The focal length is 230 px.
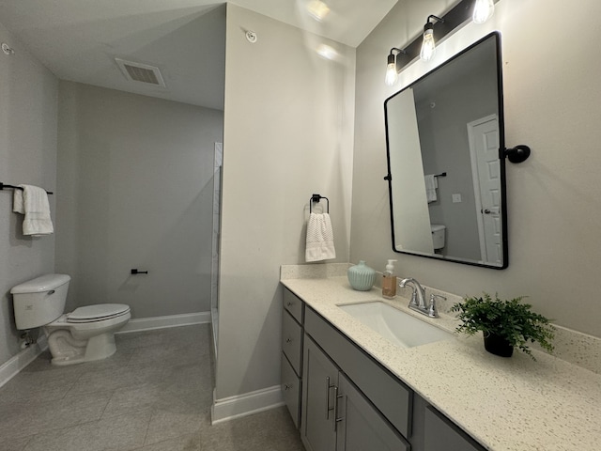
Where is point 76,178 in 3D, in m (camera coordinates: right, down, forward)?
(-2.24, -0.46, 2.30)

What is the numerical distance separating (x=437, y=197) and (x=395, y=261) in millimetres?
432

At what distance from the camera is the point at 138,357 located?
6.72 feet

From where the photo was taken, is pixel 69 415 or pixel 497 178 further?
pixel 69 415

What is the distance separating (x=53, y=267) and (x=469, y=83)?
11.5ft

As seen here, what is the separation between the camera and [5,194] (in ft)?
5.57

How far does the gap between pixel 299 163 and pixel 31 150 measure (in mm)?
2257

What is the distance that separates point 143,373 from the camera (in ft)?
6.06

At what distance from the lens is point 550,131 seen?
0.77 meters

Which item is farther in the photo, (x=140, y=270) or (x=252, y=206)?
(x=140, y=270)

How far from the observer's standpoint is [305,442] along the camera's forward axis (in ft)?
3.89

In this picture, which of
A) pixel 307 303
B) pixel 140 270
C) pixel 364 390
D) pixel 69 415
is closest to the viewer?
pixel 364 390

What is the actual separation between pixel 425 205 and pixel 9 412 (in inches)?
109

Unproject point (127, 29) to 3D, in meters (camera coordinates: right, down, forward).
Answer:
(-1.25, -1.42, 1.66)

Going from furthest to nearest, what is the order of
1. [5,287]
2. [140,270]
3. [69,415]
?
[140,270] → [5,287] → [69,415]

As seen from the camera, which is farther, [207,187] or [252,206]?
[207,187]

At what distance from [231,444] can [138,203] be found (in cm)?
236

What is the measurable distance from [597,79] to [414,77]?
2.53 feet

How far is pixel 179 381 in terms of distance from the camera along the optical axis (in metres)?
1.77

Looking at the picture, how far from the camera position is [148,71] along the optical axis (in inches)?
83.5

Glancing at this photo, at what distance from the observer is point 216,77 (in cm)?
218

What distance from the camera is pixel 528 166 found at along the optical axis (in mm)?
825

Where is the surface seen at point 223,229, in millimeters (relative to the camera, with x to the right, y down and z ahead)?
(-483, 26, 1435)
